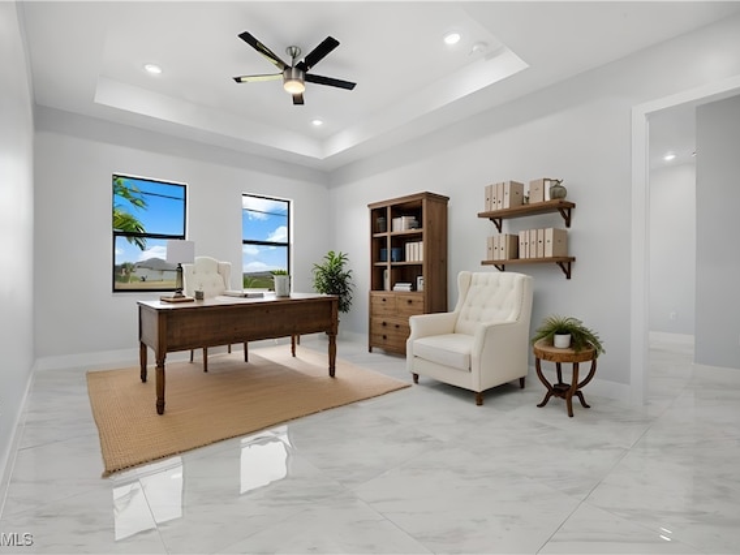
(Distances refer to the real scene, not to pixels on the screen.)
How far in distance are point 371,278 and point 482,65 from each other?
2.66 meters

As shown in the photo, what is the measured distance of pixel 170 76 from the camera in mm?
3948

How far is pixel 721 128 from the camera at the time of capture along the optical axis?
12.8 ft

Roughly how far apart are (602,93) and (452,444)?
10.3ft

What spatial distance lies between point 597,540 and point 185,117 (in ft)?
17.0

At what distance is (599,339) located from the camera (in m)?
3.37

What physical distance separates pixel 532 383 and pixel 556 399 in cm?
46

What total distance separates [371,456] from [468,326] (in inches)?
74.7

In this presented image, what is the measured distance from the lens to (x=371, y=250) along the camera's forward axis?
5120 millimetres

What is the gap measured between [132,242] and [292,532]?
4263 mm

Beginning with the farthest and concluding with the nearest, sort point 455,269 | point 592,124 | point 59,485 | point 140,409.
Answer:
point 455,269 > point 592,124 > point 140,409 > point 59,485

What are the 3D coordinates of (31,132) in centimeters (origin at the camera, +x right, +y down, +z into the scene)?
(-316, -136, 355)

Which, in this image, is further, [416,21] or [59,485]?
[416,21]

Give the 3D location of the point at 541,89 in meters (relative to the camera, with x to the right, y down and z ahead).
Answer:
(1.63, -1.79, 3.75)

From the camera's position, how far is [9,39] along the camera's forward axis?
6.86 ft

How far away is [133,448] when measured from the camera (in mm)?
2153

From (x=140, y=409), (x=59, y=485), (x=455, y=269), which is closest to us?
(x=59, y=485)

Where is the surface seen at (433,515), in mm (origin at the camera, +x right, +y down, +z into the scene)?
(263, 997, 1641)

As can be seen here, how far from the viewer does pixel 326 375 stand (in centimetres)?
377

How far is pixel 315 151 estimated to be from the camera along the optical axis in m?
5.80

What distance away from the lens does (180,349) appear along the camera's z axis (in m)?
2.79

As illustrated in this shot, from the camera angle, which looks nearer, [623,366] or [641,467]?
[641,467]

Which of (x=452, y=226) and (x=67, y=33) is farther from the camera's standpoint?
(x=452, y=226)
